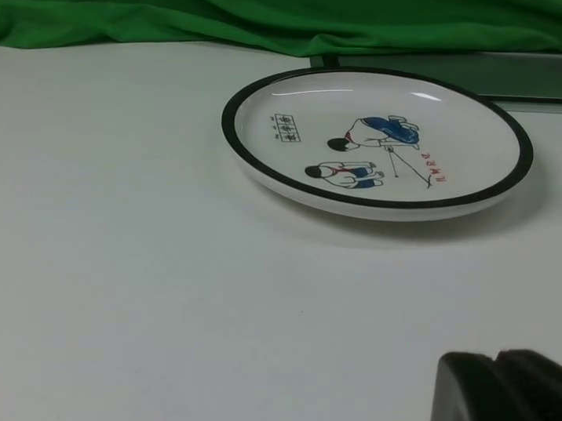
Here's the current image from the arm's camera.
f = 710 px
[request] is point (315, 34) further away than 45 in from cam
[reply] No.
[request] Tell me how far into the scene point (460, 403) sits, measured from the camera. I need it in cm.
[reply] Somewhere near 10.3 cm.
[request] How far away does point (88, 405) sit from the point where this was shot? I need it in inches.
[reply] The depth is 11.1 in.
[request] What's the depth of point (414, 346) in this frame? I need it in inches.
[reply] It's 12.8 in away.
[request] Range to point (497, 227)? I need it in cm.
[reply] Roughly 41.2 cm from the viewpoint.
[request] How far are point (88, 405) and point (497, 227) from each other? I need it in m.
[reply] It comes to 0.248 m.
